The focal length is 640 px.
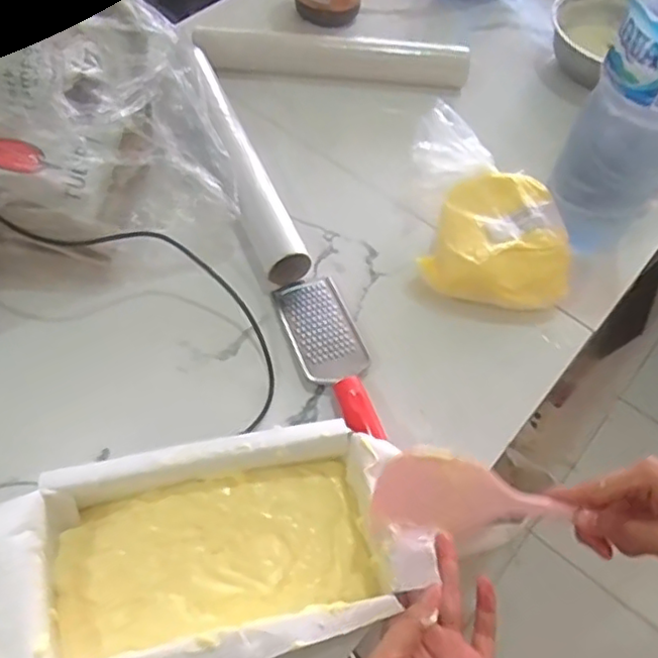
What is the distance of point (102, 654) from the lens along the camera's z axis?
1.235ft

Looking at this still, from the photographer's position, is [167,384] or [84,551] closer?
[84,551]

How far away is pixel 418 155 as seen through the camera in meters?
0.602

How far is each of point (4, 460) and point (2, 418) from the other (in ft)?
0.119

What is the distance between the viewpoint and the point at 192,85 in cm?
58.8

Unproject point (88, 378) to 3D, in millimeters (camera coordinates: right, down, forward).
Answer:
(-194, 40, 519)

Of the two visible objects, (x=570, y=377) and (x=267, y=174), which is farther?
(x=570, y=377)

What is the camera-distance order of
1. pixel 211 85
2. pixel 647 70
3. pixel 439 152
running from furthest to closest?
pixel 211 85, pixel 439 152, pixel 647 70

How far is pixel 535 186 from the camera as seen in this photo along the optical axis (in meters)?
0.581

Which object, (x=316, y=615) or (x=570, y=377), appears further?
(x=570, y=377)

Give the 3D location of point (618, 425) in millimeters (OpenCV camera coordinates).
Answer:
(629, 210, 1402)

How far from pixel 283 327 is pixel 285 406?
71mm

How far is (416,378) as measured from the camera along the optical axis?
54.1cm

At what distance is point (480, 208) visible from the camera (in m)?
0.583

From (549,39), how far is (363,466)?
0.642 meters

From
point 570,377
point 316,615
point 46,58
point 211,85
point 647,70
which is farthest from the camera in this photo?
point 570,377

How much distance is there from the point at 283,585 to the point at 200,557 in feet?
0.177

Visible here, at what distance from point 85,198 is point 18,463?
0.734 feet

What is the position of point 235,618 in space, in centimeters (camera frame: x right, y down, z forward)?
(-5.6, 17.3, 38.5)

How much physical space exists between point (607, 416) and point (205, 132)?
112.1 cm

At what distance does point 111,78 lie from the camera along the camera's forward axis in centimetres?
58.8

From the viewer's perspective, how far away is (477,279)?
55.6 centimetres

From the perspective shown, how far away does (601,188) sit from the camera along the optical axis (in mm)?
544
